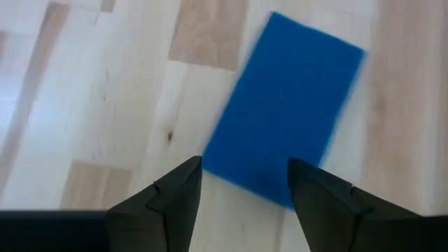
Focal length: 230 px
If the gripper were to line up with the loose blue sponge located at (x=282, y=147), would it shift left or right?

right

How far forward until the jaws are level with the loose blue sponge located at (x=282, y=147) in metres?

about 0.022 metres

